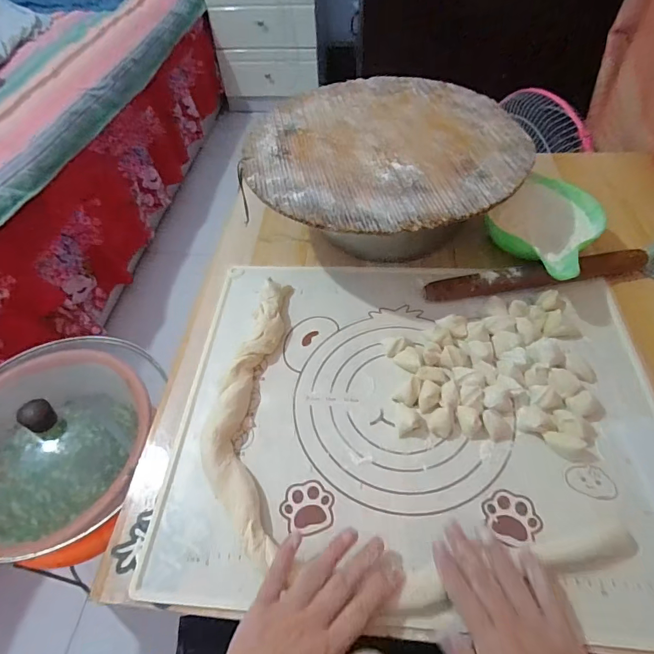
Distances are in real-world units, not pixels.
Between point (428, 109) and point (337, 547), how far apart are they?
0.560 m

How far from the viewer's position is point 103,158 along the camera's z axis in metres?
1.125

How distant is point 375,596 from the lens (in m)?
0.319

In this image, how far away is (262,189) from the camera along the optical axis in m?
0.492

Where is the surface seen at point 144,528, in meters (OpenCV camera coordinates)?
(-0.173, 0.191, 0.391)

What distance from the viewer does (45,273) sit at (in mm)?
941

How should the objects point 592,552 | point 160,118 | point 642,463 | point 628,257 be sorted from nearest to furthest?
point 592,552 < point 642,463 < point 628,257 < point 160,118

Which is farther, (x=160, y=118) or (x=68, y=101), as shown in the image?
(x=160, y=118)

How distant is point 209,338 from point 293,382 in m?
0.128

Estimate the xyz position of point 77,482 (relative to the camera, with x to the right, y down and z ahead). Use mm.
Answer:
(-362, 226, 596)

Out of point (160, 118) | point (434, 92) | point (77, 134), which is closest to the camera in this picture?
point (434, 92)

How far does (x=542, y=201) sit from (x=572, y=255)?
125 mm

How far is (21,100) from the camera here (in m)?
1.035

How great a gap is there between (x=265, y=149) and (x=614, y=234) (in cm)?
51.4

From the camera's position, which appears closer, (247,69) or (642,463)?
(642,463)

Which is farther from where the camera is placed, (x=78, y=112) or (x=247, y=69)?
(x=247, y=69)

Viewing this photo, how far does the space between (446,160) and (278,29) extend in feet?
5.349

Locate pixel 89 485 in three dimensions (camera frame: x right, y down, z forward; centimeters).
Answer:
(-34.0, 22.7, 58.9)

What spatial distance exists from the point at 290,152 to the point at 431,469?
16.45 inches

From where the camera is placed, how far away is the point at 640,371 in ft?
1.509

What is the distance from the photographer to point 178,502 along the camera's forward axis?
402 millimetres

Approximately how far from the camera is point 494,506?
1.251 ft

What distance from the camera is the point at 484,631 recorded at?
30.3 centimetres
